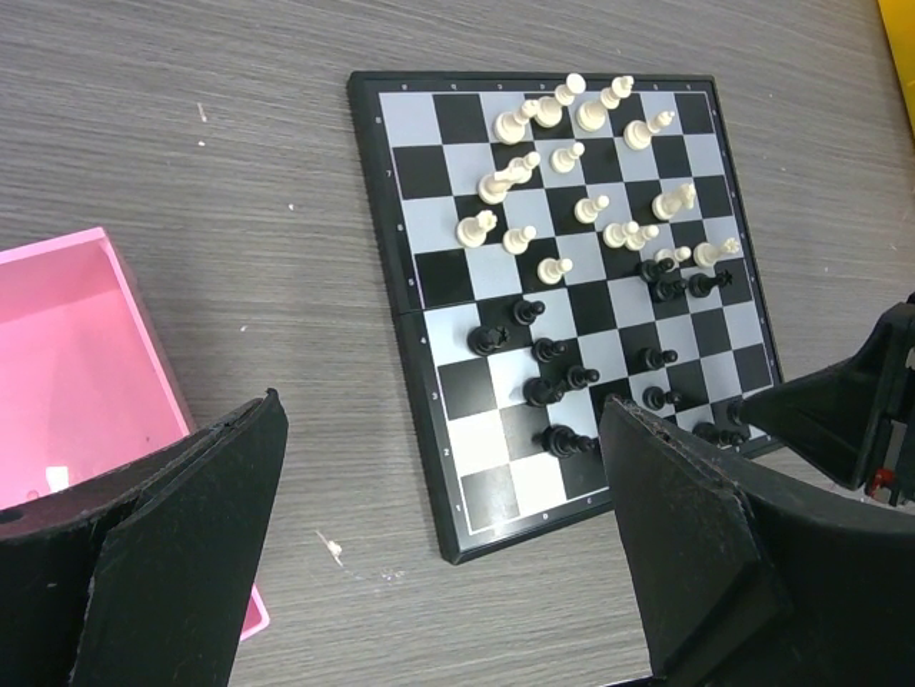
**Which vertical direction in the frame gets the white pawn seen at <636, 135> over to the board seen at <501, 493>?**
Down

**For the gripper to line itself up with the white pawn, does it need to move left or right?**
Right

**Looking at this photo, which direction (right or left) should the gripper shift to avoid the pink box seen at <90, 400>?**
Right

**Based on the image, should the gripper go right or left to line up with the board seen at <501, 493>?**
Right

**On screen, must the pink box seen at <90, 400> move down or up to reach the white pawn?**
Up

